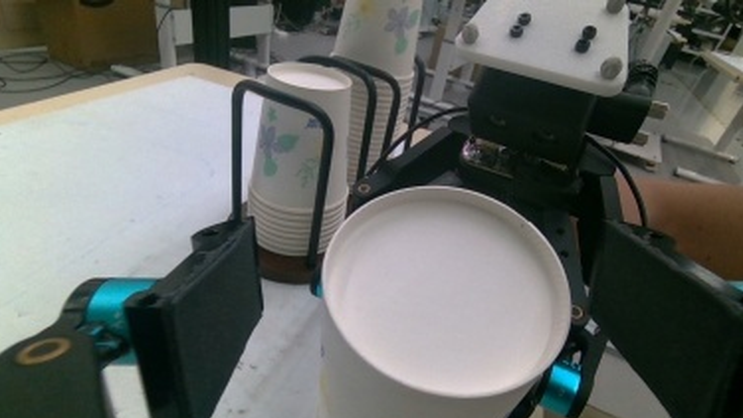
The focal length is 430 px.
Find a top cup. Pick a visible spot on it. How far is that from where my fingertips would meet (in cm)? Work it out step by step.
Where the fingertips would meet: pixel (423, 266), depth ≈ 11.4 cm
Top cup: pixel (379, 24), depth ≈ 31.6 cm
Forward = object depth - fingertip depth = 31.6 - 11.4 = 20.2 cm
Right of the fingertips ≈ -1.5 cm
Down from the fingertips ≈ -16.5 cm
Distance = √(forward² + right² + down²) = √(20.2² + (-1.5)² + (-16.5)²) = 26.1 cm
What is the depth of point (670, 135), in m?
3.217
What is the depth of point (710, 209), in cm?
26.4
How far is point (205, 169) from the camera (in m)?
0.407
